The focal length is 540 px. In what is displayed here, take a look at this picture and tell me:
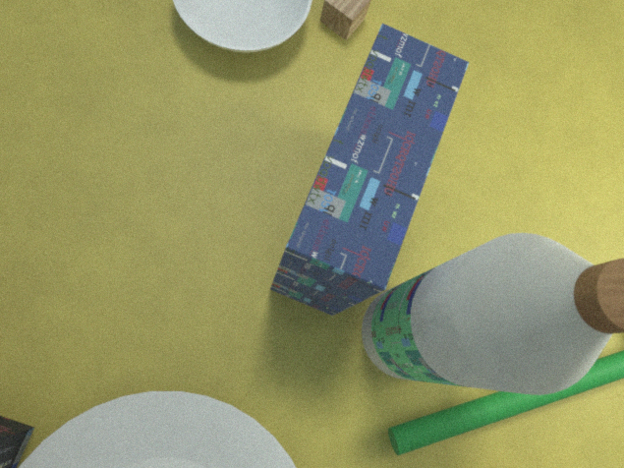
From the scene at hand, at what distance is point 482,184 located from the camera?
0.561 metres

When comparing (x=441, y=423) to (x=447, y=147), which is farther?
(x=447, y=147)

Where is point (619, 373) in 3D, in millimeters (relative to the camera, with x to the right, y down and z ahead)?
(294, 133, 506)

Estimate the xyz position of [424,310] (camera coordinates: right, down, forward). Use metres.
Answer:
(0.070, 0.048, 0.334)

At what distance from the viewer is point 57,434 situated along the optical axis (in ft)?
1.444

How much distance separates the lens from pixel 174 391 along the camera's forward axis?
0.458 m

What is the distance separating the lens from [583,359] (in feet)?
0.830

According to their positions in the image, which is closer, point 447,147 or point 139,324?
point 139,324

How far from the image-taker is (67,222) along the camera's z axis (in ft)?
1.638

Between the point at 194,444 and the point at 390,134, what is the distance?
311mm

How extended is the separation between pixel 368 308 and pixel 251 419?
0.147 m

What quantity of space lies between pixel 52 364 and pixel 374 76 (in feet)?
1.192

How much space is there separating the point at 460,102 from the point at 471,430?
0.335 metres

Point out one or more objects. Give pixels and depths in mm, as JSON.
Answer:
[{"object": "hammer", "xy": [511, 404], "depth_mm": 486}, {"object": "box", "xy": [370, 175], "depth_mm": 334}, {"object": "block", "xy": [344, 14], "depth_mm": 545}, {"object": "bottle", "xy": [509, 317], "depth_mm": 257}]

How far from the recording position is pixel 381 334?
0.436 m

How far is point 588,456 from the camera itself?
50.9cm

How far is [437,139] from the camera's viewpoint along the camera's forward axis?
346 mm
